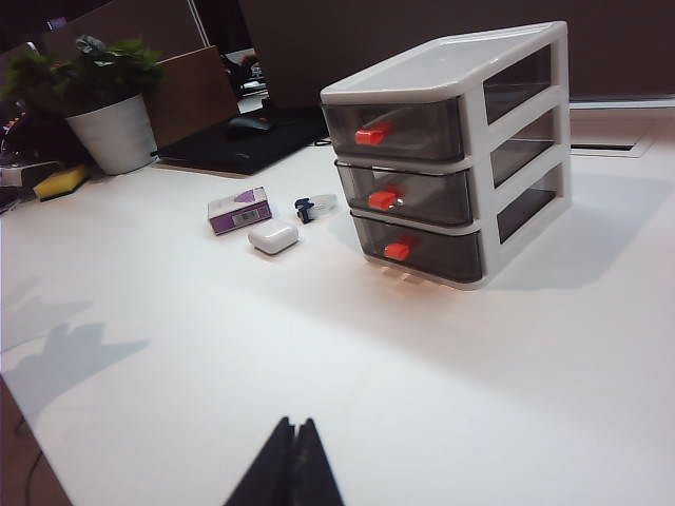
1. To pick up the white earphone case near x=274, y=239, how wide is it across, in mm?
48 mm wide.
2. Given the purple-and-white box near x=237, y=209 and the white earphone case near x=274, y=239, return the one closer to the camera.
Closer: the white earphone case
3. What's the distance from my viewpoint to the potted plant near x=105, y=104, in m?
I'd say 0.967 m.
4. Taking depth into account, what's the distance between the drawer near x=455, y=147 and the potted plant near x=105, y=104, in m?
Around 0.882 m.
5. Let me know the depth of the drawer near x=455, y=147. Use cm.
I'd say 31.4 cm.
